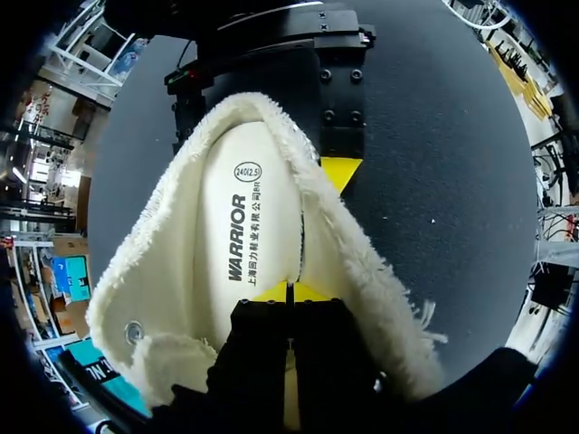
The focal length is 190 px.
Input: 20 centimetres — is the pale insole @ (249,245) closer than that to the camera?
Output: Yes
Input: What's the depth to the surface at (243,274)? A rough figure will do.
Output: 10 centimetres
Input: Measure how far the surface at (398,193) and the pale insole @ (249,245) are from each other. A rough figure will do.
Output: 9 centimetres
